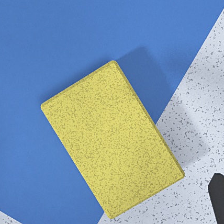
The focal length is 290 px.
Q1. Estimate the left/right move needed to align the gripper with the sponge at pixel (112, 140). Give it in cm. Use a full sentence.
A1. The lateral offset of the sponge at pixel (112, 140) from the gripper fingertips is 1.2cm right.

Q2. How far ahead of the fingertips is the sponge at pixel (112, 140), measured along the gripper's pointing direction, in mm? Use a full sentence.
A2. Ignoring sideways offset, the sponge at pixel (112, 140) is ahead of the fingertips along the tool axis by 56mm.

